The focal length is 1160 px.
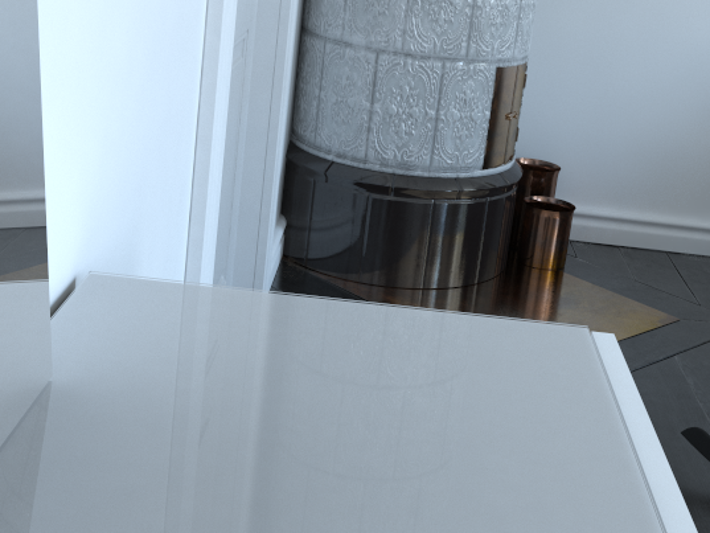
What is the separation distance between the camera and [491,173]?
11.3 ft

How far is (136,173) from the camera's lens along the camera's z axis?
1.45m

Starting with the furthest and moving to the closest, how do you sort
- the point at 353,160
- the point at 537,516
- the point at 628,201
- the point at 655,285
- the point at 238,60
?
the point at 537,516, the point at 628,201, the point at 655,285, the point at 353,160, the point at 238,60

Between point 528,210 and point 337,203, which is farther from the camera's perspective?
point 528,210

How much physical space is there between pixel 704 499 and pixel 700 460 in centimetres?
17

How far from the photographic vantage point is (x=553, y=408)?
9.78m

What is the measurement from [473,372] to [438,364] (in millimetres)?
315

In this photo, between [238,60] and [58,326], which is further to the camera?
[58,326]

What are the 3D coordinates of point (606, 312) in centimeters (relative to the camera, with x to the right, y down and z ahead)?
(74, 14, 339)

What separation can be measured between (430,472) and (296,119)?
22.1 feet

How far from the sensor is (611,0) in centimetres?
379

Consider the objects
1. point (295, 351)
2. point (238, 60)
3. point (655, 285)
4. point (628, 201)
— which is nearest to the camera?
point (238, 60)

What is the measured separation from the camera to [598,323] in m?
3.30

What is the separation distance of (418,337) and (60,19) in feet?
30.1

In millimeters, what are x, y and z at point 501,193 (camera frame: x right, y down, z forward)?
(441, -218, 3471)

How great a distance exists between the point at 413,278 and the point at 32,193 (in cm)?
254

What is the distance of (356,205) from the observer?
336cm

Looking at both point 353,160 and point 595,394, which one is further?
point 595,394

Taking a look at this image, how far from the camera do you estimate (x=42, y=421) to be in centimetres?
991

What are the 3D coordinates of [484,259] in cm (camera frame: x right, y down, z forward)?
(39, -2, 351)

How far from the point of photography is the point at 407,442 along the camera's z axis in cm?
995

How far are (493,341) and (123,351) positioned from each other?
3.13m

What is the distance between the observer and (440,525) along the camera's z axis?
382 inches
